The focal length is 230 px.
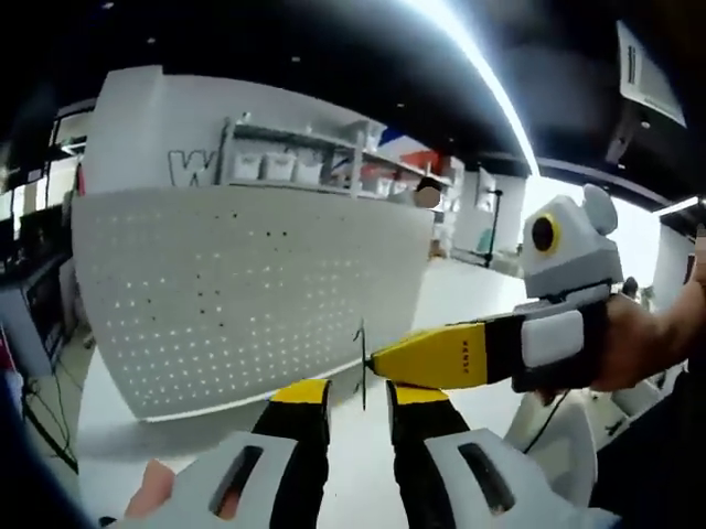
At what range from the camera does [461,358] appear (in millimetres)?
80

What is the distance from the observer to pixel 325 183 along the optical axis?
299.8cm

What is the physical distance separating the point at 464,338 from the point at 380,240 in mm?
390

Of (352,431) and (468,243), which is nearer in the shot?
(352,431)

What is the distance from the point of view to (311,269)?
0.38 meters

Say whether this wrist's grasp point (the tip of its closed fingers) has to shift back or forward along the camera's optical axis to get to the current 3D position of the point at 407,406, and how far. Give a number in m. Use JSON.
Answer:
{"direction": "back", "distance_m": 0.046}

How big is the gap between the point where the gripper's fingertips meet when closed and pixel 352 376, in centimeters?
40.6

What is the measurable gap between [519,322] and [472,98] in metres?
3.60

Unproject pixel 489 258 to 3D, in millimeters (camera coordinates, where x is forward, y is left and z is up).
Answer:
(2040, -1304, 109)

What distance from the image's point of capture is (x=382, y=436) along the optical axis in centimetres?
32.9

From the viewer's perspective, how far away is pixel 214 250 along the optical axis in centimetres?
26.4

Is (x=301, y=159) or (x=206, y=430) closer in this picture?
(x=206, y=430)

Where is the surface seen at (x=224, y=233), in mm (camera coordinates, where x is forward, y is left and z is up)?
(267, 170, 47)

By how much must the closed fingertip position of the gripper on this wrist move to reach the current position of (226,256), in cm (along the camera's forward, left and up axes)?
(15.3, 16.9, 6.8)

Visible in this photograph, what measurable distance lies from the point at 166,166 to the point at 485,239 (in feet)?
11.13

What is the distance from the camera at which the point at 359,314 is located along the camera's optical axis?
1.591 ft

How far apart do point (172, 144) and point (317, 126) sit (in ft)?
6.04

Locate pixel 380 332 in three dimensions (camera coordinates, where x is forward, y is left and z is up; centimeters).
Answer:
(55.8, -5.8, -15.3)

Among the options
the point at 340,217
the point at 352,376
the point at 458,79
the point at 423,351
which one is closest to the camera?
the point at 423,351

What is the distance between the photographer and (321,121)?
8.760 ft

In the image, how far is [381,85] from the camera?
2.32m

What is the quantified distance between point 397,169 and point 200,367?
3639 millimetres

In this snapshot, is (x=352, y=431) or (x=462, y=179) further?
(x=462, y=179)

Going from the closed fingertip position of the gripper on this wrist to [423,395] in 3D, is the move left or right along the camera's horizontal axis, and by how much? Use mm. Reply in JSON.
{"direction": "right", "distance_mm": 30}

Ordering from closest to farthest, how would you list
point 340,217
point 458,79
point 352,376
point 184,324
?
point 184,324
point 340,217
point 352,376
point 458,79

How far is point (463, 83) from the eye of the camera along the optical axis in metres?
2.01

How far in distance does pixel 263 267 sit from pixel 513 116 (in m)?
3.33
